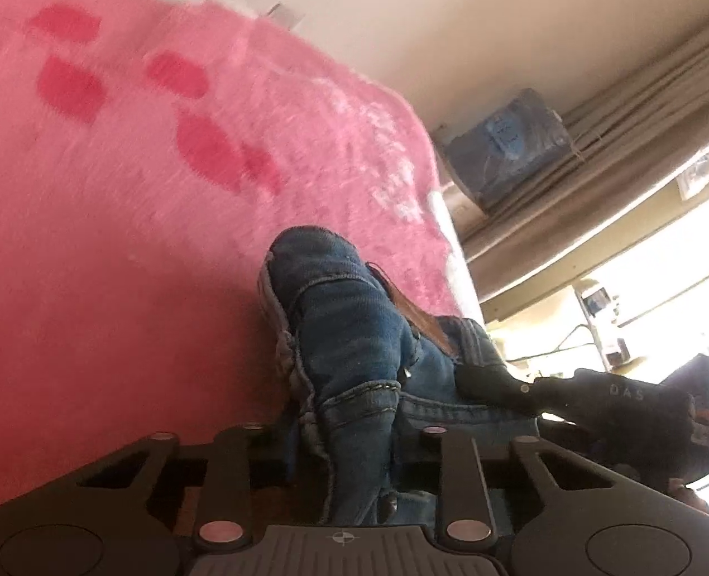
- What is the distance between the camera and the spot at <647, 37>?
A. 98.9 cm
B. 57.2 cm
- A. 98.9 cm
- What is the distance between the camera and the spot at <106, 473>?
A. 3.5 cm
B. 1.7 cm
C. 7.2 cm
- C. 7.2 cm
- What is the distance between the camera and the spot at <500, 222>?
A. 379.4 cm
B. 650.4 cm
C. 129.1 cm
D. 221.3 cm
- C. 129.1 cm
- What is the distance between the camera and the spot at <434, 201>?
A. 15.5 cm
B. 43.8 cm
C. 26.1 cm
- B. 43.8 cm
- What is the distance between the camera and the spot at <651, 332>?
A. 96.4 cm
B. 182.6 cm
C. 346.1 cm
D. 50.9 cm
- B. 182.6 cm
